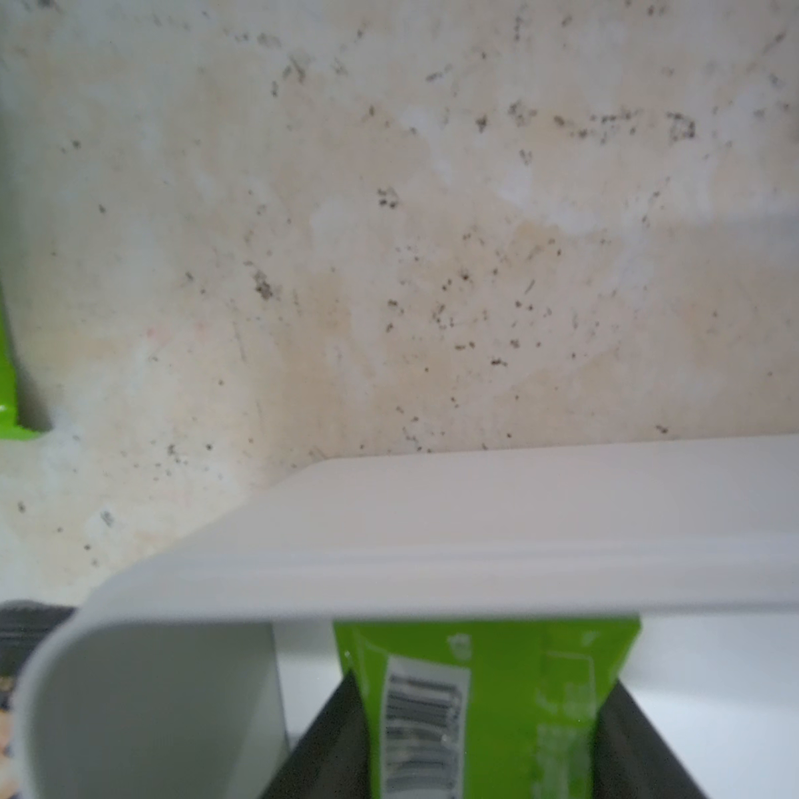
Compute the lateral displacement of the green cookie packet at <503, 657> from the center of the fingertips. I need it in cm.
0.7cm to the right.
In the gripper's frame of reference, is the green cookie packet at <503, 657> up or down from the jaws' axis, and how much? I need it in cm.
2.5cm up.
